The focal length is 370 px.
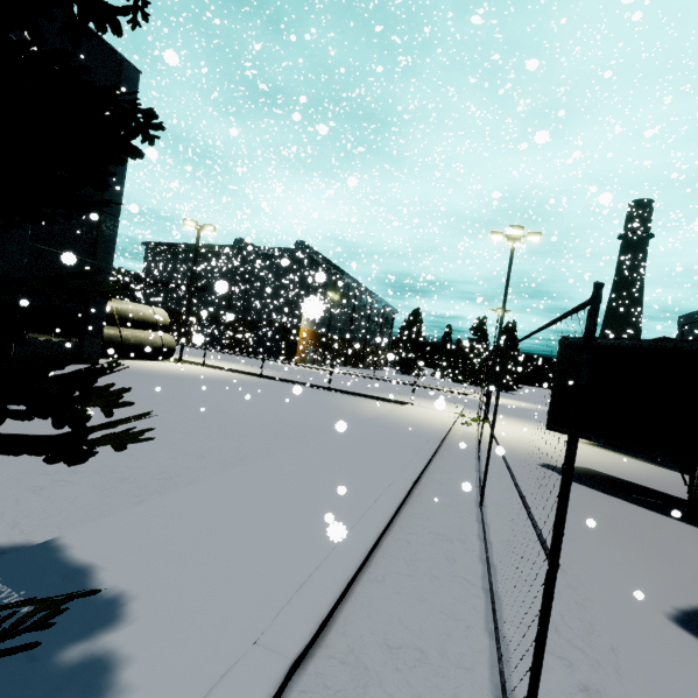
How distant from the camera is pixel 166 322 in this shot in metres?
27.0

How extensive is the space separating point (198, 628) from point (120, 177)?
21916mm

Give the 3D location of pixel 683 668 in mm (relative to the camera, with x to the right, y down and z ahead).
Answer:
(3321, 3176, 3673)

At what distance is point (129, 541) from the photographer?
3873 millimetres

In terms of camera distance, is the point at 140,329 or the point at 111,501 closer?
the point at 111,501

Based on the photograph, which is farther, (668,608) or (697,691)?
(668,608)

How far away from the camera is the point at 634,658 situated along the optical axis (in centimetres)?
370

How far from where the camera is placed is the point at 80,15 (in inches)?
112

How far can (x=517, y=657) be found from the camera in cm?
328

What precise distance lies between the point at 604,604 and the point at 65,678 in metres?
5.55

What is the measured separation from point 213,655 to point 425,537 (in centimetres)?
349

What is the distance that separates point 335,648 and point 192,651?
1154mm

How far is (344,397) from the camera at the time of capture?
2094cm

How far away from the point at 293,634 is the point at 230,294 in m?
54.6

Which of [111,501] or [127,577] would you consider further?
[111,501]

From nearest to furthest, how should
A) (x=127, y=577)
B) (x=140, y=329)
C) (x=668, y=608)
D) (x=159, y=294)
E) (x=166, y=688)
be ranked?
(x=166, y=688) → (x=127, y=577) → (x=668, y=608) → (x=140, y=329) → (x=159, y=294)

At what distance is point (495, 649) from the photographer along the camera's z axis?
3.34 m

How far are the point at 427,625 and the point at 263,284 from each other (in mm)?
53604

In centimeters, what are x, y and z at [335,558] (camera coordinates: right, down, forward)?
(-16, 233, 408)

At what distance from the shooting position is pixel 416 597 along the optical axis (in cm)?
395

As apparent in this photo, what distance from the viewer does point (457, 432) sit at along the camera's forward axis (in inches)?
590

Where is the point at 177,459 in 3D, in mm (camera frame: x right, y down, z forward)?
(-3258, 2114, 6994)

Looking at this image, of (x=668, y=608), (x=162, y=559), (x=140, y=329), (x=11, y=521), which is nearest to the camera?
(x=162, y=559)
